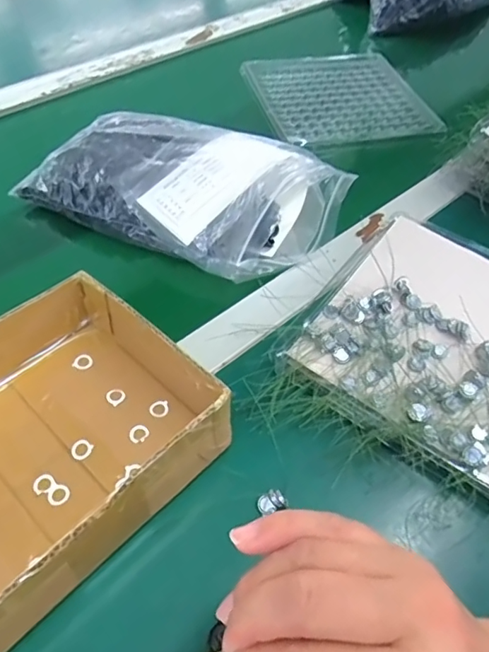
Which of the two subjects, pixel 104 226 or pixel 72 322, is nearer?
pixel 72 322

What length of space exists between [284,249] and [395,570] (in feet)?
1.15

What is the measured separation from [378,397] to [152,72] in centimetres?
60.0

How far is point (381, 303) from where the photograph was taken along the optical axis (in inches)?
16.00

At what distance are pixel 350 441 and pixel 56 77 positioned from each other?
60.6 centimetres

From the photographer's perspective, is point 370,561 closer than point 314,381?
Yes

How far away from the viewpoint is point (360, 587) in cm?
16.7

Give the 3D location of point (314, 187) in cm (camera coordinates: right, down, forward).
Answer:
(6.9, -13.7, 51.3)

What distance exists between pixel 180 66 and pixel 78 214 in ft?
1.32

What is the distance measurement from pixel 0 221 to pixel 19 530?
32.9 cm

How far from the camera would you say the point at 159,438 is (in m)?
0.35

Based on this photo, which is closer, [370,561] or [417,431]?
[370,561]

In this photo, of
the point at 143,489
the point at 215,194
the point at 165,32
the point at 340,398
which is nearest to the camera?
the point at 143,489

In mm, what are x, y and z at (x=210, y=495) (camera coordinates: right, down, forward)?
(-22, 109, 332)

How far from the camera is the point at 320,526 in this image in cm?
19.2

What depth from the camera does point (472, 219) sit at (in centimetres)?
50.3

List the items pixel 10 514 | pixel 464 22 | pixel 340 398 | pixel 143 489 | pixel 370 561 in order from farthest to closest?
1. pixel 464 22
2. pixel 340 398
3. pixel 10 514
4. pixel 143 489
5. pixel 370 561

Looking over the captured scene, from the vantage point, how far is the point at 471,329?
15.34 inches

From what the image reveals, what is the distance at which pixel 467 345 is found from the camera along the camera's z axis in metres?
0.39

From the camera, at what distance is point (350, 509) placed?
1.092 feet

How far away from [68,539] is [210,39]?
0.75 meters

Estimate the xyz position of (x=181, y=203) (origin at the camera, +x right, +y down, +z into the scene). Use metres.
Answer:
(-0.058, -0.113, 0.478)

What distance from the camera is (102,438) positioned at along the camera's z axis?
348 mm
